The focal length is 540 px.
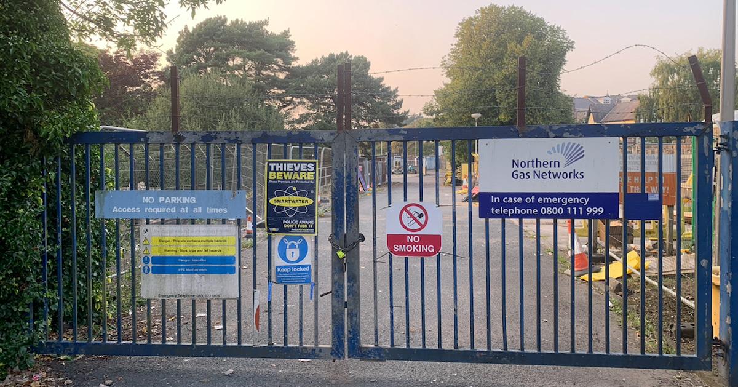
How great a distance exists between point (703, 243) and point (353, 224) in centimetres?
262

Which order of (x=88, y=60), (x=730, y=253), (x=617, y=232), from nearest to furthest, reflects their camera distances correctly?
1. (x=730, y=253)
2. (x=88, y=60)
3. (x=617, y=232)

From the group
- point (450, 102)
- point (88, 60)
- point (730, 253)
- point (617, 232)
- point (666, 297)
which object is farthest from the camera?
point (450, 102)

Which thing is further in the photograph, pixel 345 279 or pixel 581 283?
pixel 581 283

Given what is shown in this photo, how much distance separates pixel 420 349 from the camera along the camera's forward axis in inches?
167

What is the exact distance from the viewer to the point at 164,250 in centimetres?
446

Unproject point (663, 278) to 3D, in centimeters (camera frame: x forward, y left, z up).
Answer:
(786, -433, -125)

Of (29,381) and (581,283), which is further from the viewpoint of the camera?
(581,283)

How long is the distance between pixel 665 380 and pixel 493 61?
41.7 metres

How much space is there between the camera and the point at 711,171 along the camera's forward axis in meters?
3.89

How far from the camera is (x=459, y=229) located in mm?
13469

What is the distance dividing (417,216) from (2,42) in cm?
355

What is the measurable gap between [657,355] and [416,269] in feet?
18.1

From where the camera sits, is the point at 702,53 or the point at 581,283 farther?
the point at 702,53

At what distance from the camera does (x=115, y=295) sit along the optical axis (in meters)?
6.47

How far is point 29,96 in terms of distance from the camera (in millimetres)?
4273

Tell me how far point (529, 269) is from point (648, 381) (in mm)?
4775

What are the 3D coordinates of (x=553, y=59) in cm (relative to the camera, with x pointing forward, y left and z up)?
(4362, -1504, 1091)

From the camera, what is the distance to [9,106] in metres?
4.19

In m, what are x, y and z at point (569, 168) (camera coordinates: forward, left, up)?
(4.08, -1.52, 0.19)

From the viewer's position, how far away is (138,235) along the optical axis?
9.82 meters

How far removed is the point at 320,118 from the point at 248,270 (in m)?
29.5

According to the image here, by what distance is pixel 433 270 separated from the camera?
9.09m
